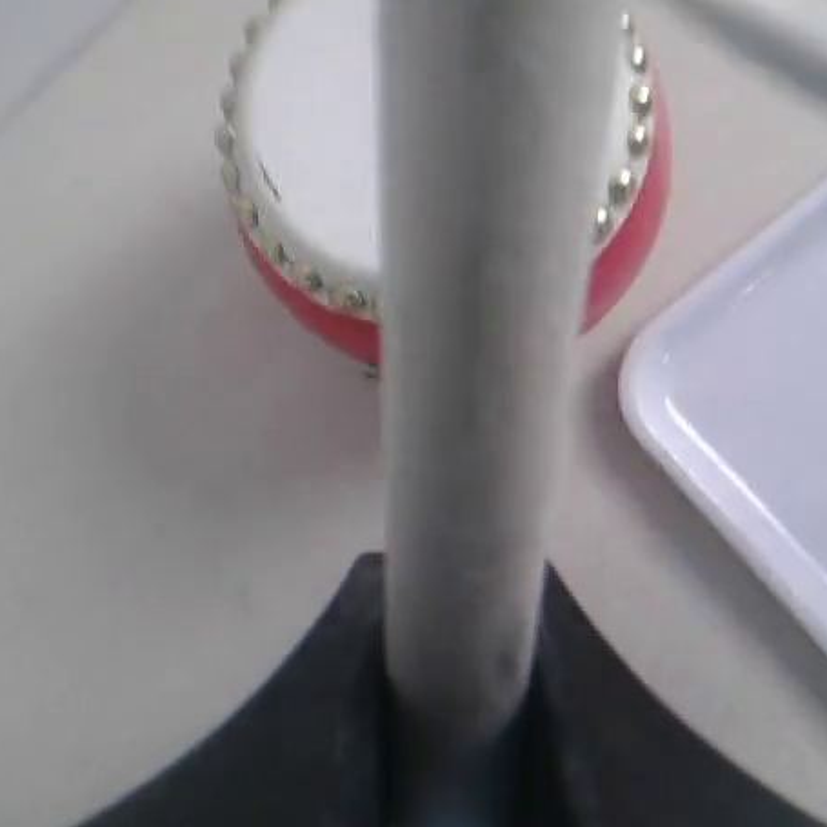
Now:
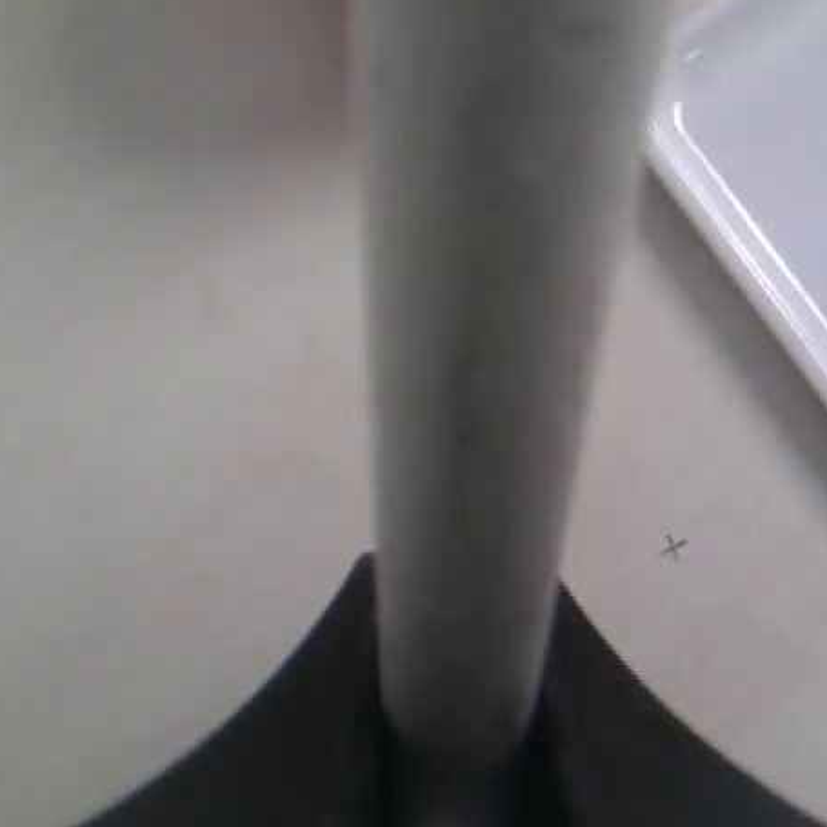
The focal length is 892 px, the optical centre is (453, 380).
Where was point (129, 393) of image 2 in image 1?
[176, 698]
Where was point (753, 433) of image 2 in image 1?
[779, 703]
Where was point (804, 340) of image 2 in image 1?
[819, 609]
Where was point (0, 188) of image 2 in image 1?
[49, 508]
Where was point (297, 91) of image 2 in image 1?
[312, 395]
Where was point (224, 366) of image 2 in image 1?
[262, 665]
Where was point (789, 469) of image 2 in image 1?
[820, 739]
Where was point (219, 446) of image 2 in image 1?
hidden
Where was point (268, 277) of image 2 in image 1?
[297, 574]
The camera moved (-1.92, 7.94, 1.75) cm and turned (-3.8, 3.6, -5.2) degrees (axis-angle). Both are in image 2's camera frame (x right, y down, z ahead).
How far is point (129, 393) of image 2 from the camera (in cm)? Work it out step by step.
Same point in image 1: (176, 698)
Lens distortion: small
Corrected for the turn = (176, 698) rotated by (3.8, -3.6, 5.2) degrees = (94, 610)
Shift in y = 610 - 393 = 217 px
Pixels from centre = 610 - 380 = 230 px
Depth = (focal length × move down - pixels from centre × move ahead) / shift = (892 × 7.94 - 230 × 1.75) / 217 = (7082.48 - 402.5) / 217 = 6679.98 / 217 = 30.8 cm
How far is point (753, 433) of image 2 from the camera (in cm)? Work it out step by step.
Same point in image 1: (779, 703)
Lens distortion: small
Corrected for the turn = (779, 703) rotated by (3.8, -3.6, 5.2) degrees = (684, 656)
Shift in y = 656 - 433 = 223 px
Pixels from centre = 656 - 380 = 276 px
Depth = (focal length × move down - pixels from centre × move ahead) / shift = (892 × 7.94 - 276 × 1.75) / 223 = (7082.48 - 483) / 223 = 6599.48 / 223 = 29.6 cm
